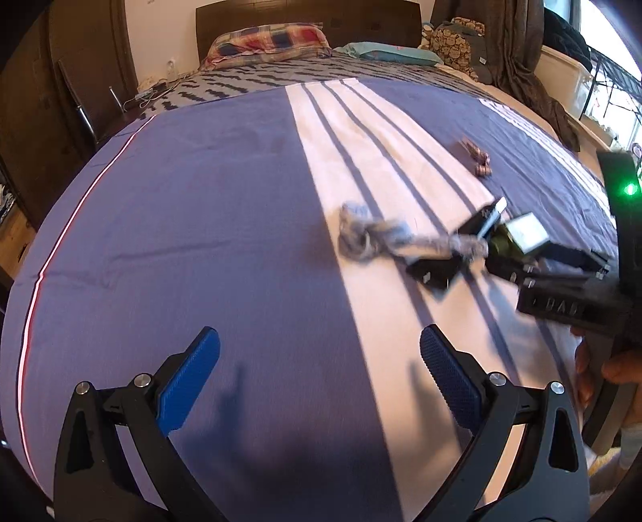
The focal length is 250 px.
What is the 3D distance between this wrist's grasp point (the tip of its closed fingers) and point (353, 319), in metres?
0.034

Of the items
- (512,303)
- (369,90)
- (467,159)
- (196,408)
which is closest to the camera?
(196,408)

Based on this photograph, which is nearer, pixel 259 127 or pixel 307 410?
pixel 307 410

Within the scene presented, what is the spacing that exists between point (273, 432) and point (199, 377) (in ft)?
0.206

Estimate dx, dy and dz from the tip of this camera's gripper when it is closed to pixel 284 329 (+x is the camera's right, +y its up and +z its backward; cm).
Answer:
(-2.4, -1.1, -2.3)

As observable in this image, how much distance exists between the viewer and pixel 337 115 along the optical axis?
0.379 metres

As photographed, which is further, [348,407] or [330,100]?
[330,100]

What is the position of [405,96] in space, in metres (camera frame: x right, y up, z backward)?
(0.199, 0.388, -0.473)

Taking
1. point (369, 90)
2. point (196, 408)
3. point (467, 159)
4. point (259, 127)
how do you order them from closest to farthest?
point (196, 408)
point (467, 159)
point (259, 127)
point (369, 90)

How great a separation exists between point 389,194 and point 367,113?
244 mm

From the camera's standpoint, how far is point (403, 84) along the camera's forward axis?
572 millimetres

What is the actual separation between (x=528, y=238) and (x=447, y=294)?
0.344 feet

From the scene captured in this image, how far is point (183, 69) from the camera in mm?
1107

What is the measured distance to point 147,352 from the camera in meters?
0.137

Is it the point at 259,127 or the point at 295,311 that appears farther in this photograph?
the point at 259,127

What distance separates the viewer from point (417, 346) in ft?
0.473

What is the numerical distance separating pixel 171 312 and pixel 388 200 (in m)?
0.217

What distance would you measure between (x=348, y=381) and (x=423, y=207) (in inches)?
6.91

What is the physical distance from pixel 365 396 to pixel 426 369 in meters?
0.042

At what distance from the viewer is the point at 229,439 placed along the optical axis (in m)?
0.108

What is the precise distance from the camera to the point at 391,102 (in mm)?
431

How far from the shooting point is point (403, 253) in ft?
0.607

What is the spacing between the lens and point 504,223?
17.9cm

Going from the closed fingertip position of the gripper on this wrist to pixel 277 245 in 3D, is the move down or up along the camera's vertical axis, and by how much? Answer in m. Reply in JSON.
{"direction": "up", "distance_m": 0.046}

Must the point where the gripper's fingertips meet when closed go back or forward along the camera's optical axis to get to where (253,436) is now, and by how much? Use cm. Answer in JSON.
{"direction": "back", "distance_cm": 2.0}

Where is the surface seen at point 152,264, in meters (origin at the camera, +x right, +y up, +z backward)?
(-0.153, -0.005, -0.186)

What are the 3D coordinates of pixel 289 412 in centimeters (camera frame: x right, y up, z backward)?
(-1.9, -8.7, -12.1)
